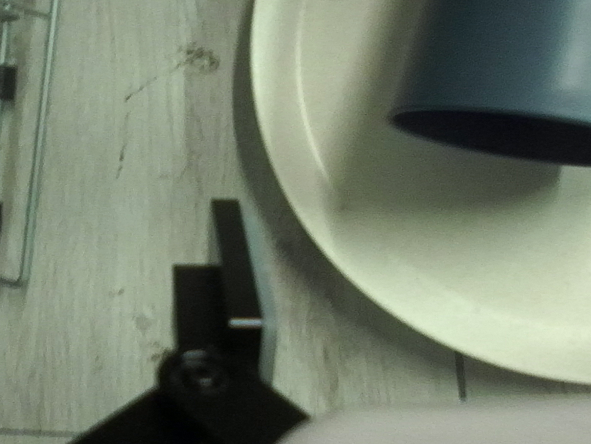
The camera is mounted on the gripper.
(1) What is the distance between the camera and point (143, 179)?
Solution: The distance between the camera and point (143, 179) comes out to 0.354 m.
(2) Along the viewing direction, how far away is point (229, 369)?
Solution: The z-distance from the camera to point (229, 369) is 0.106 m.
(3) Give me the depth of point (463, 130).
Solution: Relative to the camera, point (463, 130) sits at a depth of 0.292 m.
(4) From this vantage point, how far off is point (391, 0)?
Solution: In this image, the depth of point (391, 0) is roughly 0.323 m.
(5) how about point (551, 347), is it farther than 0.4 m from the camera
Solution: No
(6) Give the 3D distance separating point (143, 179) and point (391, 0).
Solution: Between point (143, 179) and point (391, 0), the distance is 0.132 m.
